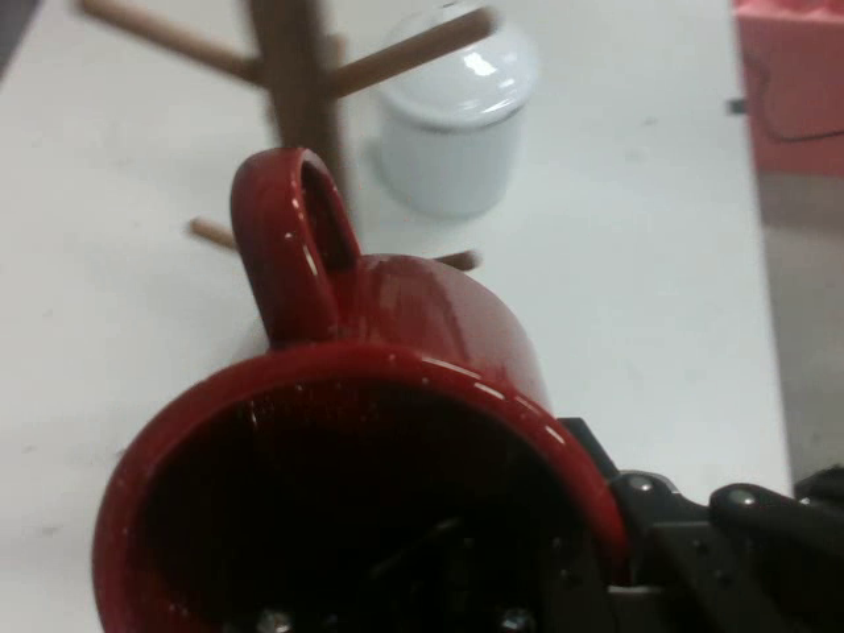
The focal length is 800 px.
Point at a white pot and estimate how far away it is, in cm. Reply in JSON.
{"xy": [452, 112], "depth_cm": 49.9}
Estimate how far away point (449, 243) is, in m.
0.587
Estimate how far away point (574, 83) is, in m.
0.674
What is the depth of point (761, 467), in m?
0.504
